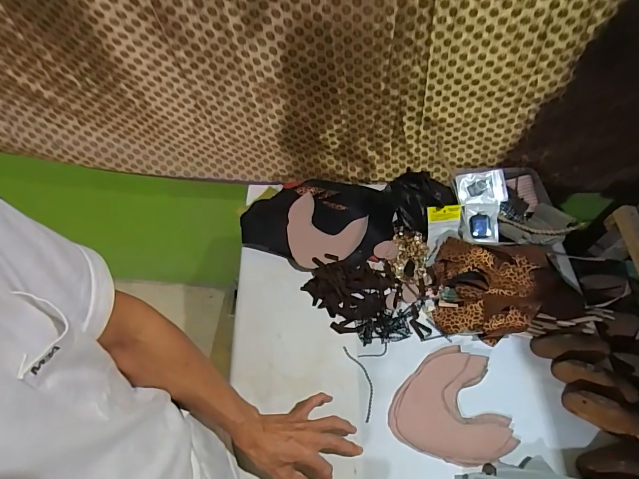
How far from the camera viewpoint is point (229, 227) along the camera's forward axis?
1281 millimetres

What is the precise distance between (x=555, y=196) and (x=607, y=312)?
408 millimetres

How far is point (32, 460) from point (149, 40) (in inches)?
29.03

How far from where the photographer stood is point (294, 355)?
66.5 centimetres

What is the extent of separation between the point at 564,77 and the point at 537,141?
16.7cm

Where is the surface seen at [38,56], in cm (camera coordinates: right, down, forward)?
(-56.1, -36.2, 79.4)

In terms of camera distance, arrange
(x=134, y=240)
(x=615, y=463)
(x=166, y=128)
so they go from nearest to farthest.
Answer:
(x=615, y=463), (x=166, y=128), (x=134, y=240)

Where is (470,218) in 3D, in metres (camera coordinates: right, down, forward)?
(0.319, -0.042, 0.783)

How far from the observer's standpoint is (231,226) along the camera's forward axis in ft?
4.19

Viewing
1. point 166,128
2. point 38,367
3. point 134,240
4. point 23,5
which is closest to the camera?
point 38,367

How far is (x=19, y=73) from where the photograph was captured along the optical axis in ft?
2.73

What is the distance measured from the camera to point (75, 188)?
1.12 m

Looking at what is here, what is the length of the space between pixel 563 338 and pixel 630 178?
543mm

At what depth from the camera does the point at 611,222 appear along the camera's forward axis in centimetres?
72.8

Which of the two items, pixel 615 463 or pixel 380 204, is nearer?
pixel 615 463

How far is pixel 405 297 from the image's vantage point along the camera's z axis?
0.72 m

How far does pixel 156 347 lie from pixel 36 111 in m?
0.81

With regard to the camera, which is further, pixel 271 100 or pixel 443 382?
pixel 271 100

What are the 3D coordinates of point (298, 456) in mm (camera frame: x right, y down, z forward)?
(-29, 300, 501)

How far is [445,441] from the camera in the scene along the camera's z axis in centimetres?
57.9

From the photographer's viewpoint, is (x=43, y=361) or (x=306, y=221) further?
(x=306, y=221)

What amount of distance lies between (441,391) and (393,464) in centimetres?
14.3

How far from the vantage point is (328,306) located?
71.4 cm
